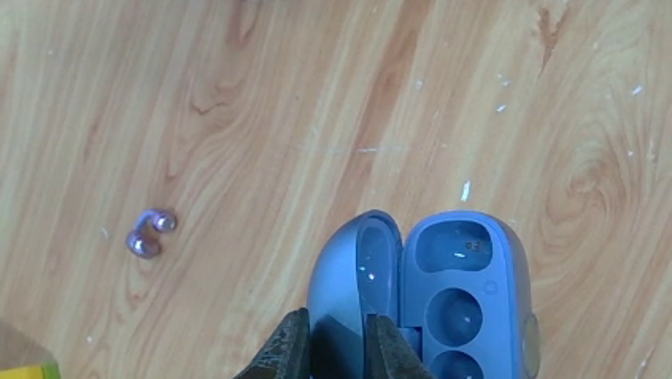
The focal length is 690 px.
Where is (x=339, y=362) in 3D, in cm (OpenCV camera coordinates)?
(0.1, 3.5, 13.5)

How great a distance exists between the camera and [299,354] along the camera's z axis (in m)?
0.114

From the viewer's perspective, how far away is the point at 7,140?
454mm

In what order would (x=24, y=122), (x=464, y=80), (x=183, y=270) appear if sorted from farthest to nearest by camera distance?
(x=24, y=122) → (x=183, y=270) → (x=464, y=80)

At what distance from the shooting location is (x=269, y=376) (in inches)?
4.00

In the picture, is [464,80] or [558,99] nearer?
[558,99]

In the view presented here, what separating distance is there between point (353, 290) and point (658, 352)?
0.562 ft

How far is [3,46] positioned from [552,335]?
0.393 meters

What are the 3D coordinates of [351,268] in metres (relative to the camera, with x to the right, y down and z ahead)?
(0.003, 0.017, 0.144)

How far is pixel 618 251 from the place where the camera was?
10.54 inches

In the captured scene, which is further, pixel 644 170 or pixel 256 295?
pixel 256 295

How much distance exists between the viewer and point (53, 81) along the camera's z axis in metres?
0.438

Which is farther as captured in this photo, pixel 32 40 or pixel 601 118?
pixel 32 40

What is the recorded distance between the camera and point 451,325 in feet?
0.492

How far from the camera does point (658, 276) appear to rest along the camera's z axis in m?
0.259

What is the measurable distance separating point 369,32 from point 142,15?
149 mm

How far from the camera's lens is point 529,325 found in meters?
0.152

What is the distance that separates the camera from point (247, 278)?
1.156 ft

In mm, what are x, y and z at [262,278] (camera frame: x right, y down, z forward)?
(-37, 46, 347)

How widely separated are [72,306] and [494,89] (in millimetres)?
279

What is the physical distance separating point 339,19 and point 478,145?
0.096 metres

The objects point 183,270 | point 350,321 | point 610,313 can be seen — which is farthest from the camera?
point 183,270

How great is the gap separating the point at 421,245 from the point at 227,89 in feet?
0.779
